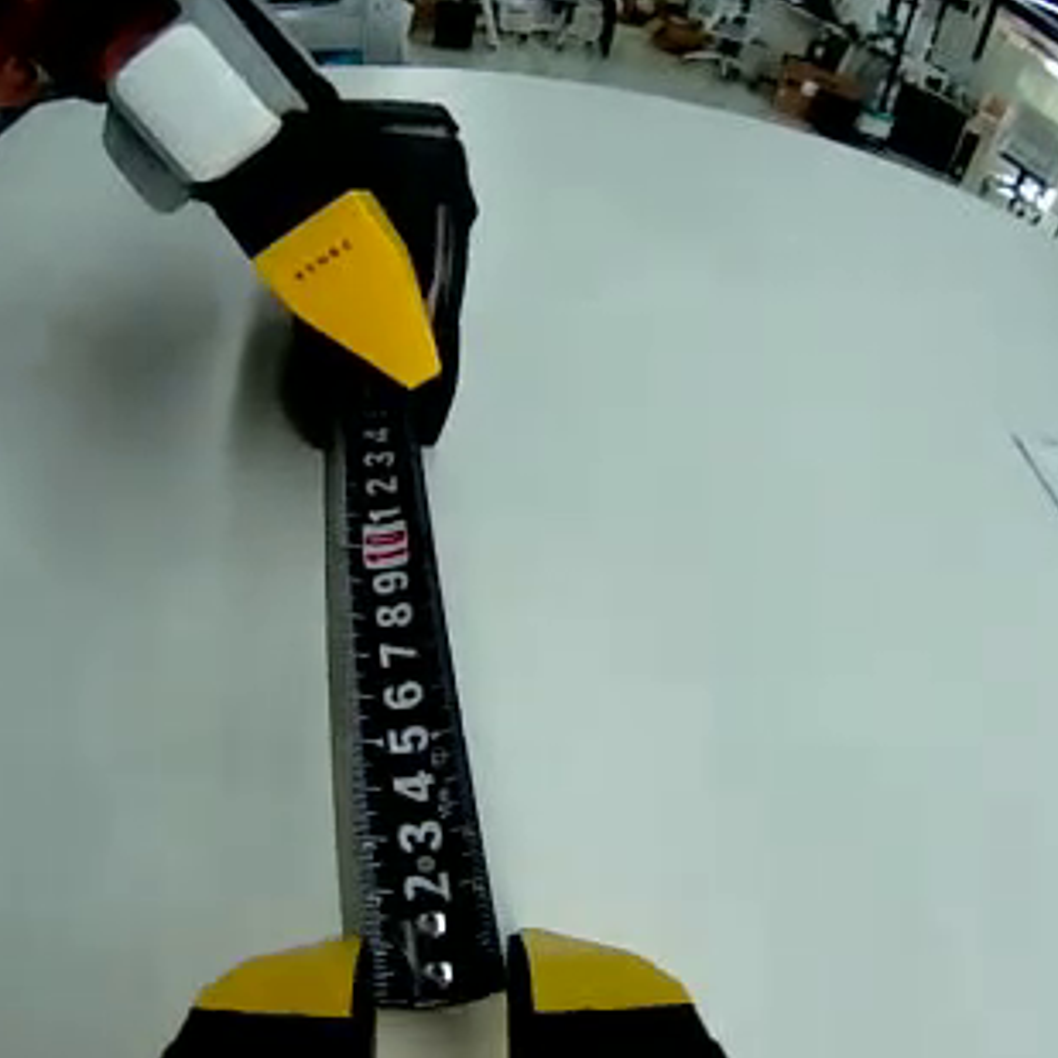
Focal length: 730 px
Set the gripper width for the tape measure located at <429, 933>: how wide is it in meters? Tell me briefly. Probably around 0.022 meters.
Depth estimate for the tape measure located at <429, 933>, please. Use meters. Tell me briefly. Around 0.111 meters.
